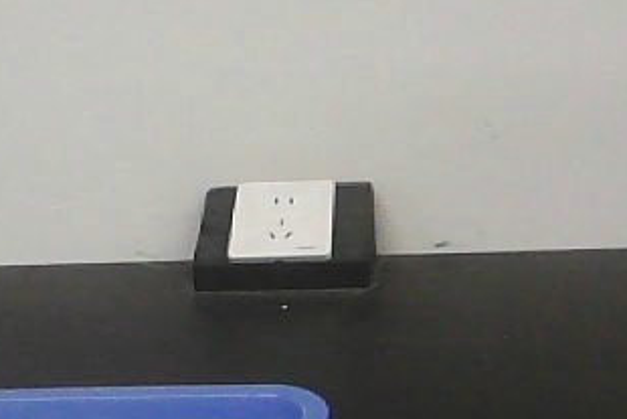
**Question:** Ignore everything else; how wide is the socket at (x=284, y=221)? Give it in centimetres. Leave out the unit.
**Answer:** 8.4

**Question:** If I'm looking through this camera, how far away is the socket at (x=284, y=221)? Give it in centimetres. Leave out the unit.
**Answer:** 83.4

